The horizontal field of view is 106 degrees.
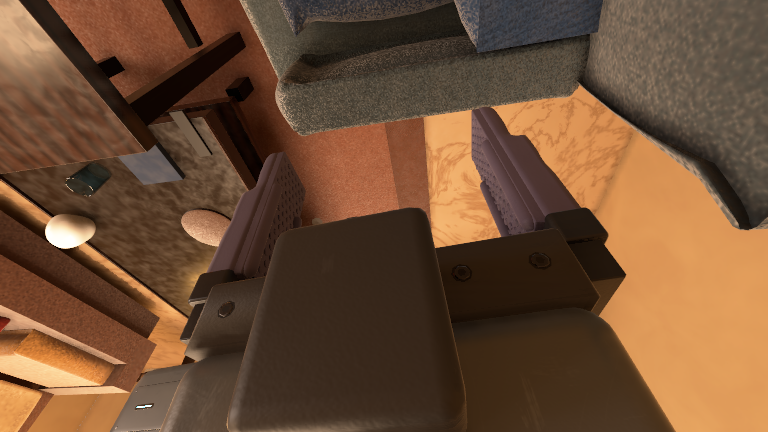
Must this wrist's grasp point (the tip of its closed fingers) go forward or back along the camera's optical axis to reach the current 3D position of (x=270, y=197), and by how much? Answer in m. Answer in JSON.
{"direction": "back", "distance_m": 0.030}

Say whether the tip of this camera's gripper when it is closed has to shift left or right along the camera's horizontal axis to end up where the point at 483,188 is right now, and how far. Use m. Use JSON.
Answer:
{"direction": "right", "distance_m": 0.048}

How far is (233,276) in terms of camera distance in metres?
0.098

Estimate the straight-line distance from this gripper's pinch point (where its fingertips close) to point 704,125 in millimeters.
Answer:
450

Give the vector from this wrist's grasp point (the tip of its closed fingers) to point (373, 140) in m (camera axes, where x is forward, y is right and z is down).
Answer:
(1.421, -0.055, -0.376)

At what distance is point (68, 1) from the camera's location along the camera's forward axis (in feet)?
3.808

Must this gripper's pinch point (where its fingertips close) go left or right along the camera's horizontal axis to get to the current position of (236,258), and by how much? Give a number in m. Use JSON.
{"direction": "left", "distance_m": 0.050}

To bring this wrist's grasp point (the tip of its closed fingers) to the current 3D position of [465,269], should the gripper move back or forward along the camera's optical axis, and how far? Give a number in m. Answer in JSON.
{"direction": "back", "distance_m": 0.086}

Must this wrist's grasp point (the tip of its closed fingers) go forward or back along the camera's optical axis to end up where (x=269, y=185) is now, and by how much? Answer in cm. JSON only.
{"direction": "back", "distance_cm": 2.4}

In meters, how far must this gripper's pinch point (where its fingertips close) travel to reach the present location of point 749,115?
0.425

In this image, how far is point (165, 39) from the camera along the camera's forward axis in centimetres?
125.0

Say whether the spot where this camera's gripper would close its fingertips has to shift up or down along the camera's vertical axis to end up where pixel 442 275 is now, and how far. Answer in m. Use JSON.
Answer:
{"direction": "down", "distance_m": 0.047}

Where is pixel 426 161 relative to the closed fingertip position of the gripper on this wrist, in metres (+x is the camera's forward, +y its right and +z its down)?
(1.518, 0.246, -0.281)

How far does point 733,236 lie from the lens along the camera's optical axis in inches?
43.63

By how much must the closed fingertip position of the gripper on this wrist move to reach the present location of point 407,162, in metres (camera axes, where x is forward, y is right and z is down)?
(1.524, 0.138, -0.276)

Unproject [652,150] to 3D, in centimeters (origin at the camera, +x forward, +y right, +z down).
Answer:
(144.0, 133.0, -32.5)

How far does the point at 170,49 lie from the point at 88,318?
2216mm

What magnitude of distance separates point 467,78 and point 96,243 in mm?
1938

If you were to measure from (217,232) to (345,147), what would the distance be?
2.546 feet

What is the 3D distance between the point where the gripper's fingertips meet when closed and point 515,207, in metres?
0.081
